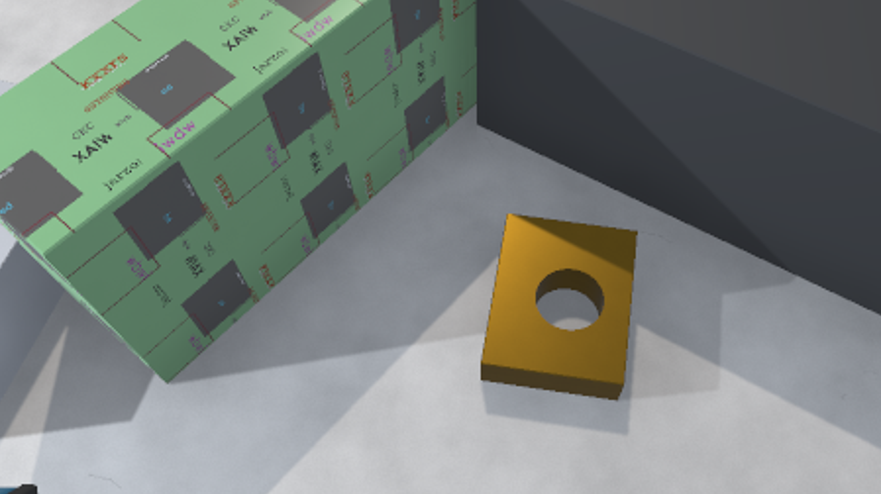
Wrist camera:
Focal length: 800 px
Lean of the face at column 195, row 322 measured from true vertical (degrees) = 0 degrees
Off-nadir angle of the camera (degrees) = 32 degrees
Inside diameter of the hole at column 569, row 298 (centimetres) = 3.4 cm
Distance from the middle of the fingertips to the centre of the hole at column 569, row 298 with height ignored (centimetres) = 16.3 cm
